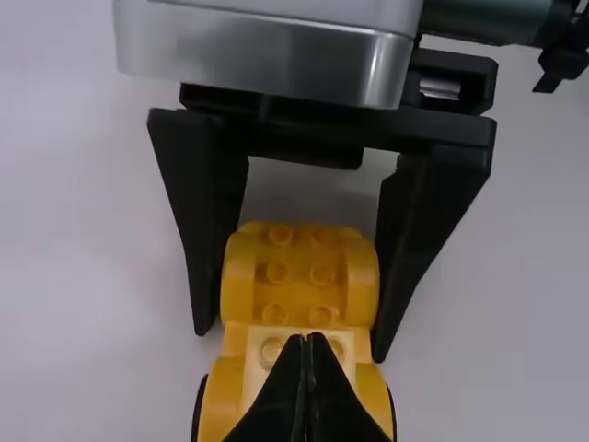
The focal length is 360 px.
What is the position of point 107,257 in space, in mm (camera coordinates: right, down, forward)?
(-83, 14, 152)

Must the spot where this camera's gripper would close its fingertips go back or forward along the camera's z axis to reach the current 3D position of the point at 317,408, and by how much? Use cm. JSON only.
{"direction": "back", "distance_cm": 3.6}

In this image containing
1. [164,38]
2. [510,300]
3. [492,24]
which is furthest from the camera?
[510,300]

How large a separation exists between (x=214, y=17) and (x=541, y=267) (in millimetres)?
174

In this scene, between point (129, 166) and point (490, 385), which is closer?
point (490, 385)

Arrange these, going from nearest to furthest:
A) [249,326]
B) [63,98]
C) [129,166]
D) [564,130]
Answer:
[249,326]
[129,166]
[63,98]
[564,130]

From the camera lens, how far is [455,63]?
0.107 metres

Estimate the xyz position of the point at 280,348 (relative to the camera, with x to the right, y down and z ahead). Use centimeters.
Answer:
(-0.7, 4.0, 11.5)

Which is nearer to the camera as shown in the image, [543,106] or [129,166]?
[129,166]

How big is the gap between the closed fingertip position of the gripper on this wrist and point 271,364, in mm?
22

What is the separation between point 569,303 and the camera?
0.159 m

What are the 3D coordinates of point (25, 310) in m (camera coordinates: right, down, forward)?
(-0.108, 0.034, 0.138)

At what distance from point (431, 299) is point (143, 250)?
127 mm

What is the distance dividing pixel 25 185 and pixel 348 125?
15.8 centimetres

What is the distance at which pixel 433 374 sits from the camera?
5.46 inches

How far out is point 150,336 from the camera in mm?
137

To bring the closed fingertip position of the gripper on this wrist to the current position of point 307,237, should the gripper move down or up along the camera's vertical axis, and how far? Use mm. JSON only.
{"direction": "up", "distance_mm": 30}

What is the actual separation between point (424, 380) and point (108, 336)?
12.2cm

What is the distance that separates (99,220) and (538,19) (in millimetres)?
174

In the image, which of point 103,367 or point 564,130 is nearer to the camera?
point 103,367

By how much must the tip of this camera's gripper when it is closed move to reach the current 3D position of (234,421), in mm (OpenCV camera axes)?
(-20, 21, 6)

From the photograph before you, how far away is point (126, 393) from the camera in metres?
0.127

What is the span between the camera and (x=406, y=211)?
4.31 inches

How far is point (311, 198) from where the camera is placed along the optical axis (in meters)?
0.177

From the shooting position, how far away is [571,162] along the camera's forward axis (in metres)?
0.205

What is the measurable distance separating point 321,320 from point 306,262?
0.021 m

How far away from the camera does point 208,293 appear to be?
128mm
